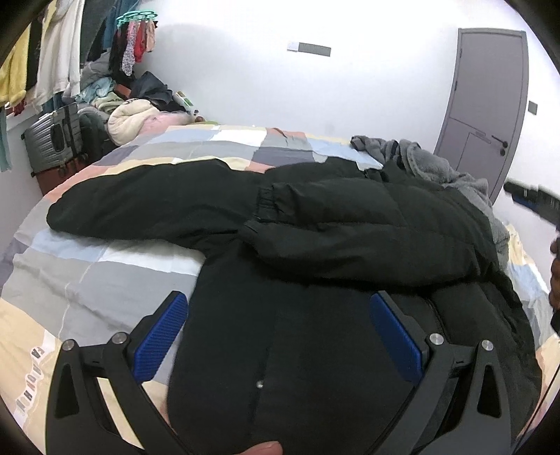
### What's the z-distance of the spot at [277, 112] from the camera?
1.567 m.

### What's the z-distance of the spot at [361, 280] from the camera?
0.239 m.

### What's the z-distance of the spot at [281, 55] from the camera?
1.251 m.

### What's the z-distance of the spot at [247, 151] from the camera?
0.645 m.

